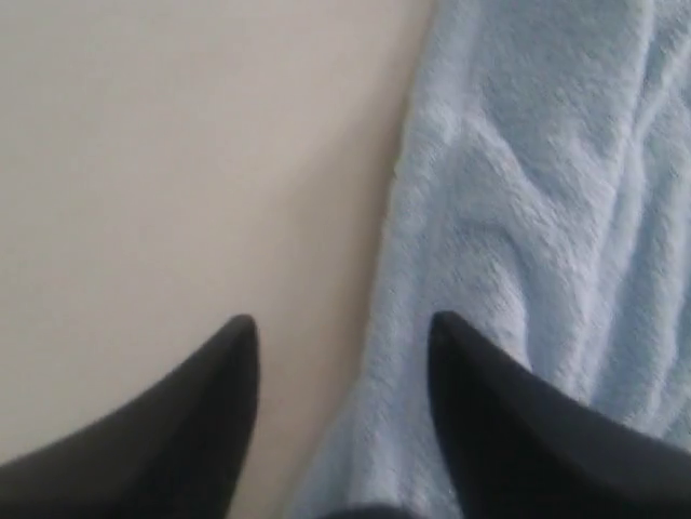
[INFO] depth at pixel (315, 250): 19.7 centimeters
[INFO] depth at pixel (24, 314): 16.6 centimeters
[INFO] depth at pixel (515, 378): 8.7 centimeters
